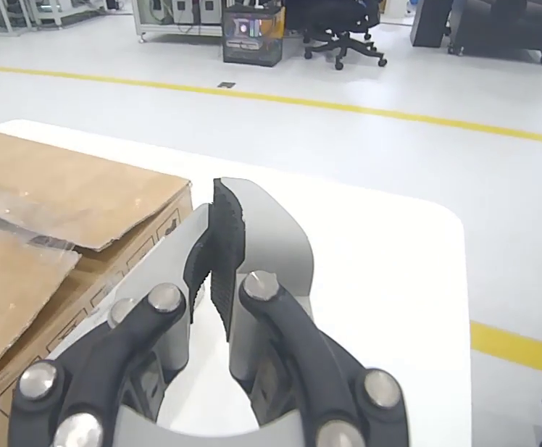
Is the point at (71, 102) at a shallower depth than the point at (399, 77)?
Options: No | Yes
Yes

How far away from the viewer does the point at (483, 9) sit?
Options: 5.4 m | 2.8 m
2.8 m

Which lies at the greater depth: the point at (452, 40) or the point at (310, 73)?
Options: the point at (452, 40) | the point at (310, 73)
the point at (452, 40)

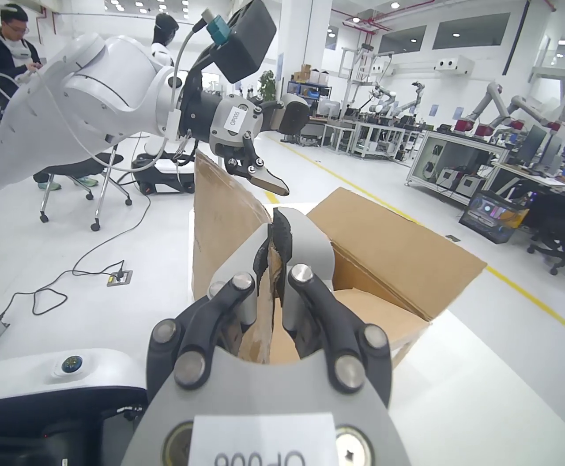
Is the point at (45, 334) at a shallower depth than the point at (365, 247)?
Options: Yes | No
No

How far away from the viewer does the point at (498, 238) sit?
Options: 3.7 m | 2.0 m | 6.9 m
2.0 m

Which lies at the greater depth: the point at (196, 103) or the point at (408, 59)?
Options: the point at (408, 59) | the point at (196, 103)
the point at (408, 59)

